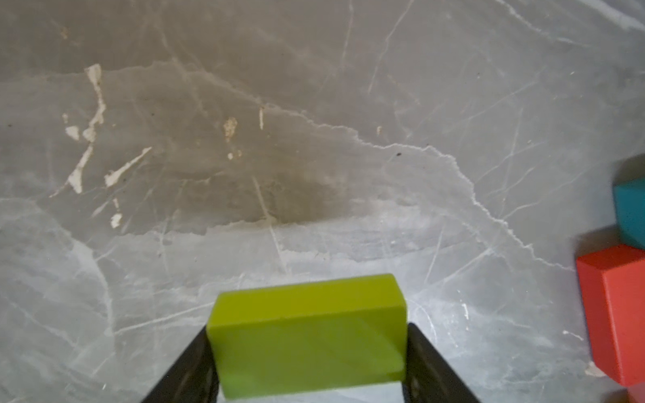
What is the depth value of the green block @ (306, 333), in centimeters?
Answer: It's about 8.3 cm away.
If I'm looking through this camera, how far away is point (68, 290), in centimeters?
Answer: 14.1 cm, roughly.
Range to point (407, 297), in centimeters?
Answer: 15.3 cm or so.
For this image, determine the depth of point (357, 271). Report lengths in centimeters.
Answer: Around 14.9 cm.
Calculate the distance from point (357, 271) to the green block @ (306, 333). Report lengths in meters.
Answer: Best guess: 0.070 m.
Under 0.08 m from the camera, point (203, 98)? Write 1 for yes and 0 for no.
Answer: 0
